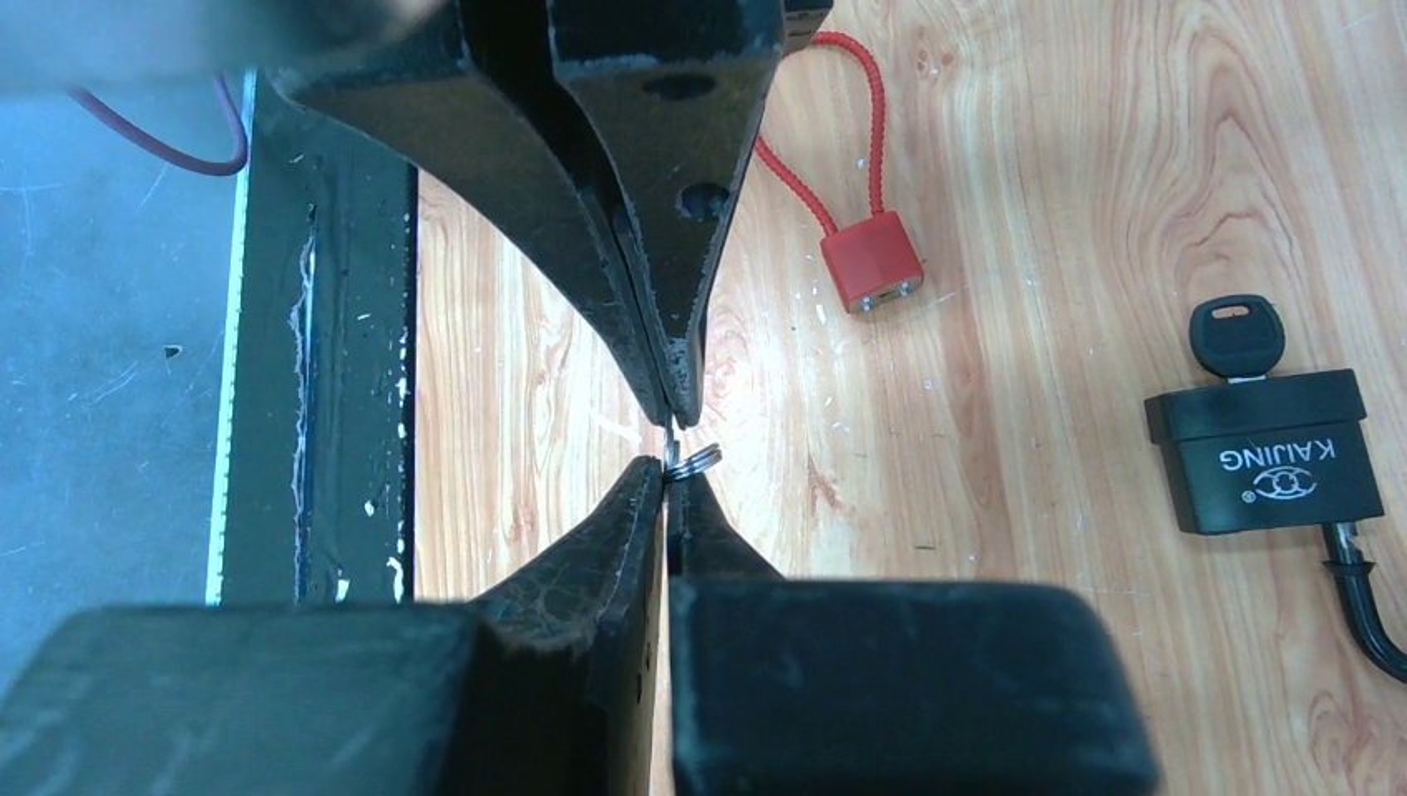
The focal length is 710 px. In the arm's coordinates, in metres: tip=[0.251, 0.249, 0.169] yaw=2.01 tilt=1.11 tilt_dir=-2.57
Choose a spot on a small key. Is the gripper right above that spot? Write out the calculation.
Small key: pixel (1233, 327)
Where the gripper would land: (787, 513)
Gap right in the picture ≈ 0.160 m
Gap up in the picture ≈ 0.058 m
Picture right, in the arm's axes = (cos(yaw), sin(yaw)) = (cos(2.01), sin(2.01)) = (-0.425, 0.905)
Picture up, in the arm's axes = (-sin(yaw), cos(yaw)) = (-0.905, -0.425)
Move = gap right × picture right + gap up × picture up = 0.160 × (-0.425, 0.905) + 0.058 × (-0.905, -0.425) = (-0.120, 0.120) m
Target = tip + move = (0.251, 0.249) + (-0.120, 0.120) = (0.131, 0.369) m
Length of the move = √((-0.120)² + 0.120²) = 0.170 m
Lined up (within 0.02 m)? 0.170 ≥ 0.02, so no
